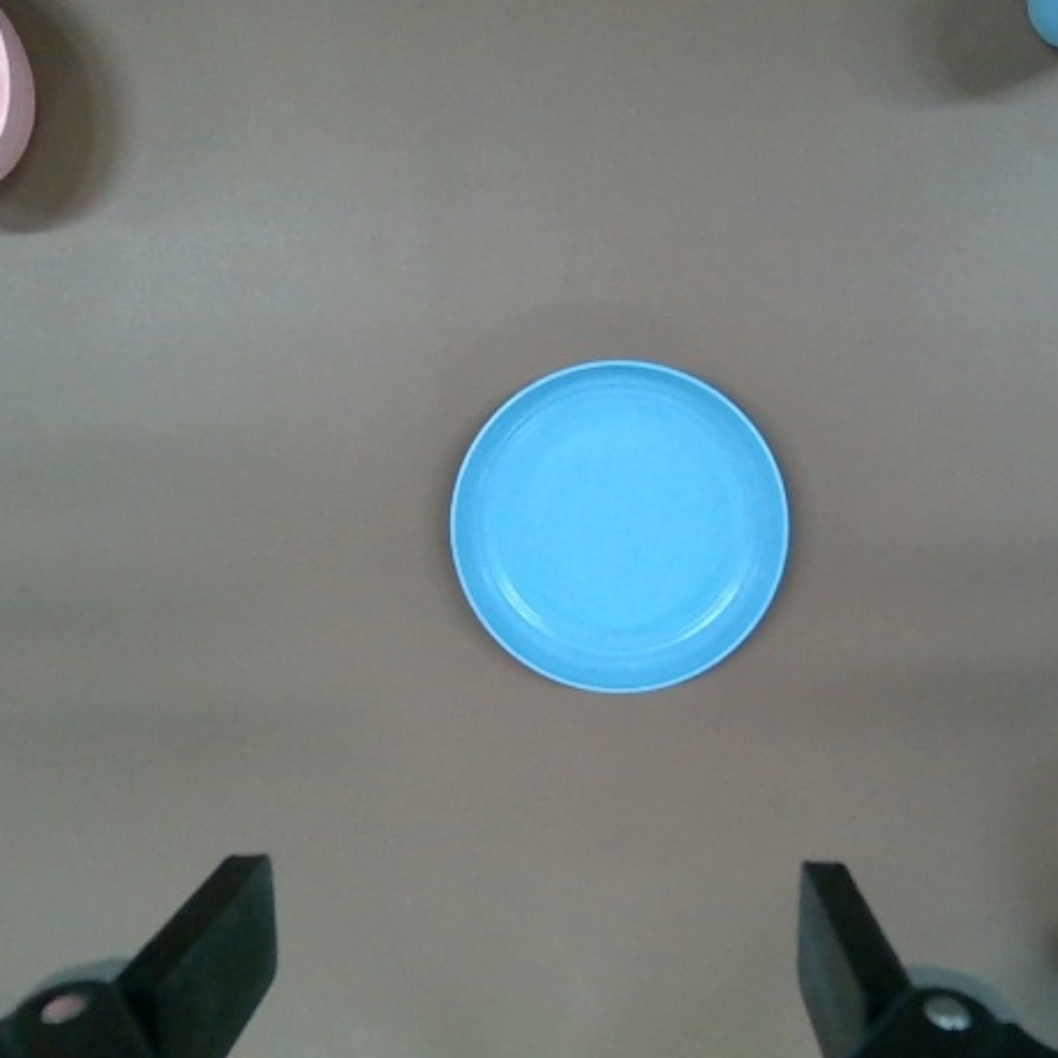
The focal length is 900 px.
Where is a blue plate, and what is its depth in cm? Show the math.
Location: (622, 502)
Edge pixels: (451, 526), (786, 526)
Size in pixels = 786 − 451 = 335 px
Physical size ≈ 19.7 cm
Depth = focal length × physical size / size in pixels = 900 × 19.7 / 335 = 52.9 cm
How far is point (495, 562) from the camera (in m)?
0.54
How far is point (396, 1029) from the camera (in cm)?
62.7
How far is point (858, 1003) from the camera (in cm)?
11.5
